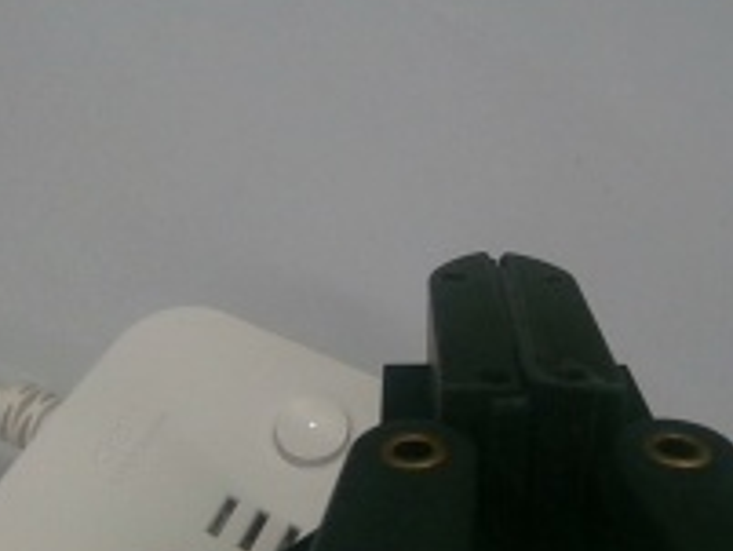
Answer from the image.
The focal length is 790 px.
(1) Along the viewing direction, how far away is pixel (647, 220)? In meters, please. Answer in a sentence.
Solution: In this image, the depth of pixel (647, 220) is roughly 0.236 meters.
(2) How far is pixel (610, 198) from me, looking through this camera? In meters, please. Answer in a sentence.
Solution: Pixel (610, 198) appears at a camera distance of 0.240 meters.
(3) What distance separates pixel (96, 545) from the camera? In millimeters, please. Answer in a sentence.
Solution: Relative to the camera, pixel (96, 545) sits at a depth of 138 millimeters.
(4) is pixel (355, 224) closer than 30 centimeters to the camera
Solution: yes
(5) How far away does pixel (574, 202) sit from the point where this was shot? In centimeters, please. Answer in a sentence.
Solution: Looking through the camera, pixel (574, 202) is about 23.9 centimeters away.
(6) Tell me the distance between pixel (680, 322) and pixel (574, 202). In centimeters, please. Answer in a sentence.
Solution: A straight line from pixel (680, 322) to pixel (574, 202) would be 4.9 centimeters long.
